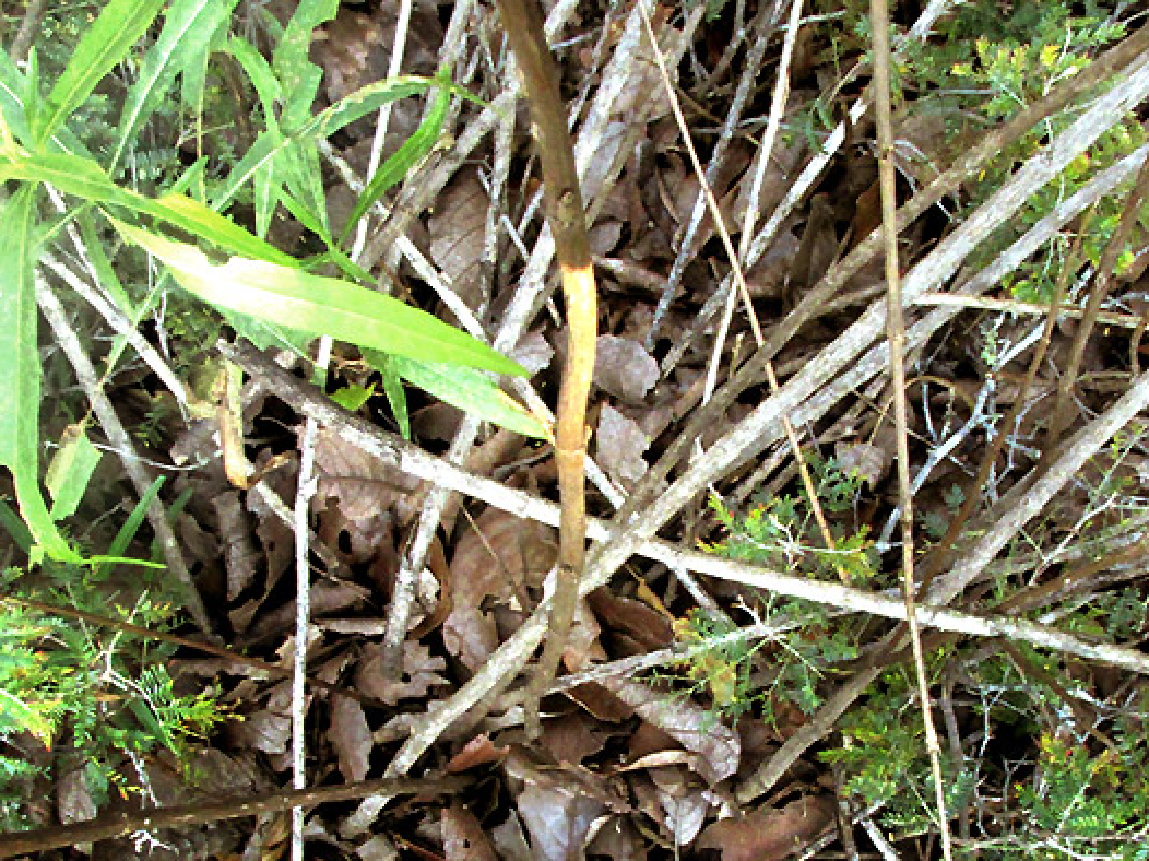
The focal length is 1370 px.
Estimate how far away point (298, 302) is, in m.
0.36
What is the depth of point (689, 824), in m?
0.66
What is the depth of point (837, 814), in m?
0.65
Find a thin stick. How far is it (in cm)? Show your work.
Pixel: (123, 444)
Endpoints: (36, 274), (210, 632)
Span in the image = sqrt((210 - 36)**2 + (632 - 274)**2) = 398 px
Physical span ~ 18.3 cm
Distance from the camera = focal length * physical span / span in the image = 1370 * 18.3 / 398 = 63.0 cm
